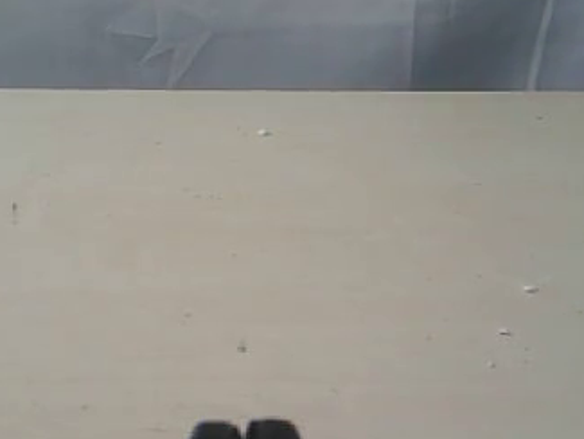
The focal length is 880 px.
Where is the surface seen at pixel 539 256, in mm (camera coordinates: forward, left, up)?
(501, -138, -21)

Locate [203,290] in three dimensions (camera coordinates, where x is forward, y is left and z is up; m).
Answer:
(0.454, 0.045, -0.037)

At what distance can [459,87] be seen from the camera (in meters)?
0.806

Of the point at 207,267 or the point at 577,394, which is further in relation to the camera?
the point at 207,267

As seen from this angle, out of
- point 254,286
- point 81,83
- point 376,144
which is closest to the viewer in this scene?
point 254,286

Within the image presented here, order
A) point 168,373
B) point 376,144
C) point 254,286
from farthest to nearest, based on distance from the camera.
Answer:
point 376,144, point 254,286, point 168,373

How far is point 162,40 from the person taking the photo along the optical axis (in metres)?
0.756

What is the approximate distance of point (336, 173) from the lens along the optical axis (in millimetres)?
573

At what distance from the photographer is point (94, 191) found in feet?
1.753

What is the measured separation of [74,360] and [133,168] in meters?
0.188

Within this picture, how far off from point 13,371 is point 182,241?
0.131 metres

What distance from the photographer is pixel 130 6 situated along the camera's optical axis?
74.0 cm

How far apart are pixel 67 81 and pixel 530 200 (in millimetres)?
417

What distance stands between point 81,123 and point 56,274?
183 millimetres

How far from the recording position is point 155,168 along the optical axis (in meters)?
0.563

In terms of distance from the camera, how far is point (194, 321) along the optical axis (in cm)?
43.2

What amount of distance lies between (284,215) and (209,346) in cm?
12.9

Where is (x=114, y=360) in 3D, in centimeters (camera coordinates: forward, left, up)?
(40.3, 8.2, -6.5)

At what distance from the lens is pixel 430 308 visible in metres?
0.452

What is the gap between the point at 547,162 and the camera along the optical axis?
0.601m

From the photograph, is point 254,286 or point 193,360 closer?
point 193,360

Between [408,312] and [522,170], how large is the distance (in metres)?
0.184

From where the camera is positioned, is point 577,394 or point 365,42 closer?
point 577,394
